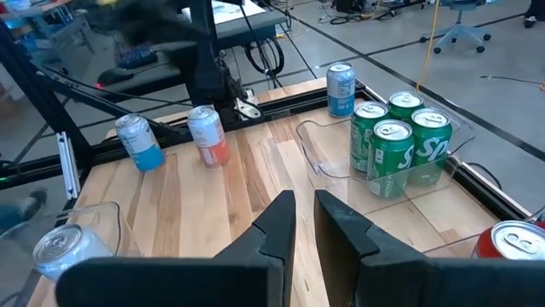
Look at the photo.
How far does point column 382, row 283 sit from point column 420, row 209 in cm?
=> 45.3 centimetres.
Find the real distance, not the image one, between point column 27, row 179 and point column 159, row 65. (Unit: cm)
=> 56.6 centimetres.
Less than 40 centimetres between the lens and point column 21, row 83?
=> No.
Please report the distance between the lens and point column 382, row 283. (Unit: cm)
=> 5.1 centimetres.
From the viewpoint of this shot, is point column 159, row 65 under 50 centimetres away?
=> No.
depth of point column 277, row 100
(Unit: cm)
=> 78.5 centimetres.
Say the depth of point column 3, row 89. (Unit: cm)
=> 334.3 centimetres.
